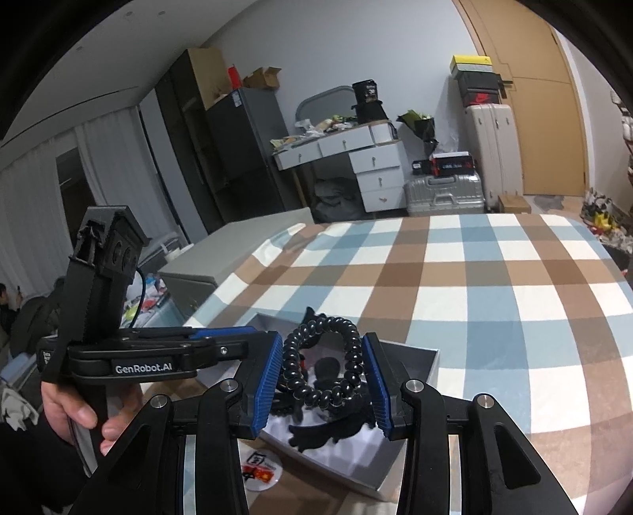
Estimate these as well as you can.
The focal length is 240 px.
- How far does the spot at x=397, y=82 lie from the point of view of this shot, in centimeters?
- 142.3 centimeters
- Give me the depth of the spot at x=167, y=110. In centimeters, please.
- 189.7 centimeters
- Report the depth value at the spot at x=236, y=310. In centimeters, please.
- 39.5 centimeters
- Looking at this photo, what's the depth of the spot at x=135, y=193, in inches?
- 93.1 inches
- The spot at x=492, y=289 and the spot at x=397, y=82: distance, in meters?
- 1.981 meters
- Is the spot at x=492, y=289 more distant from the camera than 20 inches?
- No
